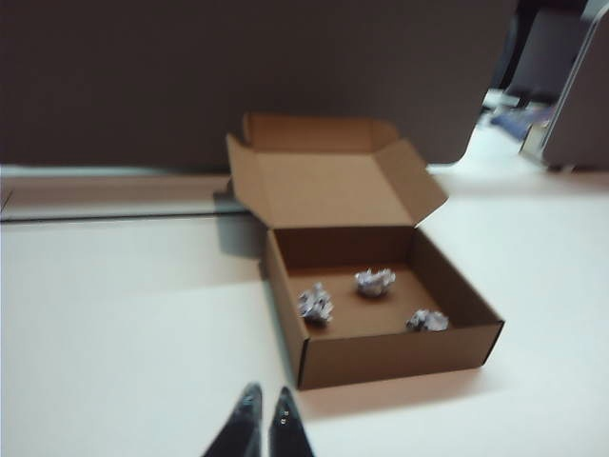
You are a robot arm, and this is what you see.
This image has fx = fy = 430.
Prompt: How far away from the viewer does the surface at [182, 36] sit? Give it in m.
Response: Approximately 0.619 meters.

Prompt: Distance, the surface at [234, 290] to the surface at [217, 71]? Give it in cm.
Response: Estimated: 35.1 centimeters.

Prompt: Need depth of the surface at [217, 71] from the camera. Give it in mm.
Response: I'd say 660 millimeters.

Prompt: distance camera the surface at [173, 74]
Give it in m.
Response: Depth: 0.645 meters.

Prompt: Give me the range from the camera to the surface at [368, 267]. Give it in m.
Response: The surface at [368, 267] sits about 0.580 meters away.

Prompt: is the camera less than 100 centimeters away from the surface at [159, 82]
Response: Yes

